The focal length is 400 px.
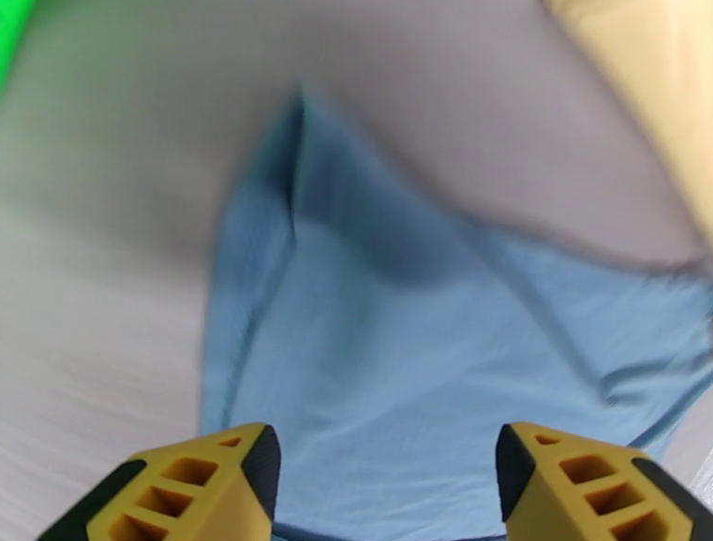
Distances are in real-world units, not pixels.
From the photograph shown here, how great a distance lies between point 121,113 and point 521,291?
16.9cm

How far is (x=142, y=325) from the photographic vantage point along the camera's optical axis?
0.402 ft

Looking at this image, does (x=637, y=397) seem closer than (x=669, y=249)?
No

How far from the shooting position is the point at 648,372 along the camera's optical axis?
0.705ft

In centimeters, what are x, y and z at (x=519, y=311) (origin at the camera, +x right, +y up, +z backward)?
(7.1, -1.8, -16.2)

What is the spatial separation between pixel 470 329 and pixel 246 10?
148 mm

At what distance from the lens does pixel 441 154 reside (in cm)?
13.4

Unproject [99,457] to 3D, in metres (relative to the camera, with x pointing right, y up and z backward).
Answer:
(-0.117, -0.084, -0.130)

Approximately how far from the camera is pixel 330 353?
143 millimetres

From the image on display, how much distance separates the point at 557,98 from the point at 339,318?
0.421 feet

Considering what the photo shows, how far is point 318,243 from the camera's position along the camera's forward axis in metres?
0.131

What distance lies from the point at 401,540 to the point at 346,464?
8.5 cm

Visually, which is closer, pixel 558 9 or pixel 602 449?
pixel 602 449

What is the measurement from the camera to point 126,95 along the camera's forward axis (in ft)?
0.331

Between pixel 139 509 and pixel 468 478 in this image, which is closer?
pixel 139 509

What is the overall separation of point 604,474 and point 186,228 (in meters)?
0.133

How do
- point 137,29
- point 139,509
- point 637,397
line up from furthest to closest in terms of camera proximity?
point 637,397 > point 137,29 > point 139,509

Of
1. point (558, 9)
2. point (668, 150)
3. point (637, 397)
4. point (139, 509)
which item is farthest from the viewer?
point (637, 397)

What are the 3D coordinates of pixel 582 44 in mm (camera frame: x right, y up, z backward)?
(104, 105, -135)

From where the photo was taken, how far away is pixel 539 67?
0.134 meters

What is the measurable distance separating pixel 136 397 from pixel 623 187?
0.243 metres

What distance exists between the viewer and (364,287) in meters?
0.140

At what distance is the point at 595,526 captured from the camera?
4.3cm
